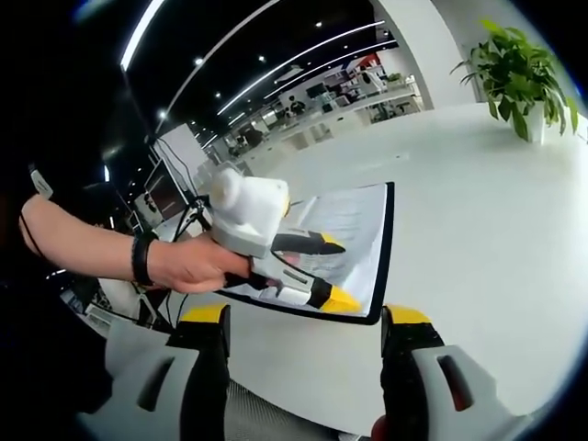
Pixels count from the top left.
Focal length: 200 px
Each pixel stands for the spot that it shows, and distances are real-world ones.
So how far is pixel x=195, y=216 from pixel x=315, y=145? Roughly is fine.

Estimated: 80 centimetres.

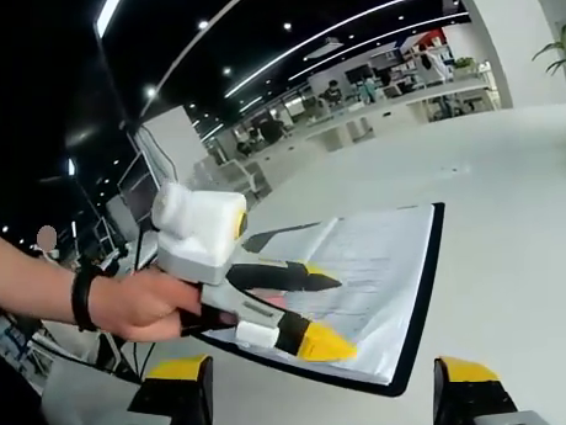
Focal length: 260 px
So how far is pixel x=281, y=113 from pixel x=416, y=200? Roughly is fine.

Estimated: 516 centimetres.

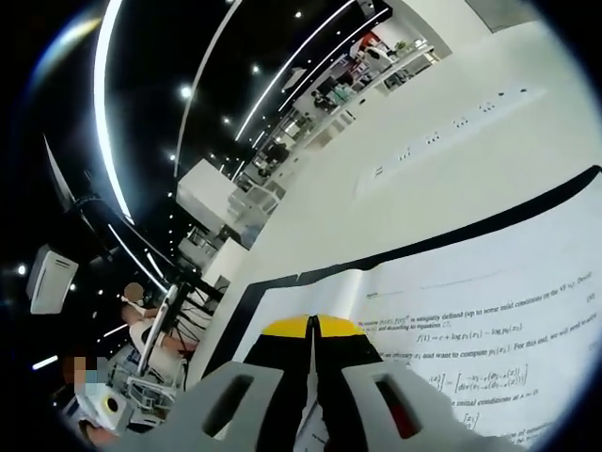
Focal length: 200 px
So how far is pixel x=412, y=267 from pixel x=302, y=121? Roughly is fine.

Estimated: 509 centimetres.

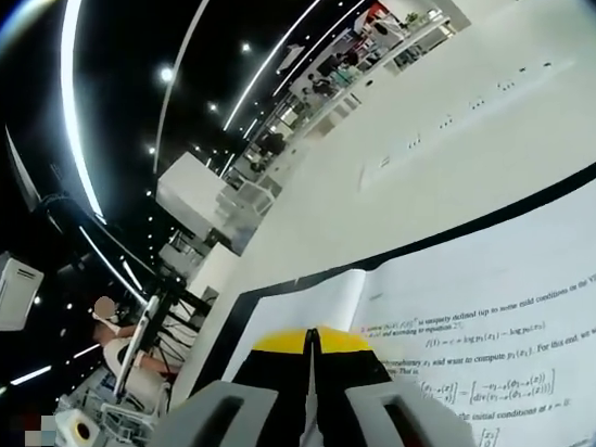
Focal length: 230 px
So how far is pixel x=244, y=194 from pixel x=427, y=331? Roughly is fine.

Estimated: 343 centimetres.

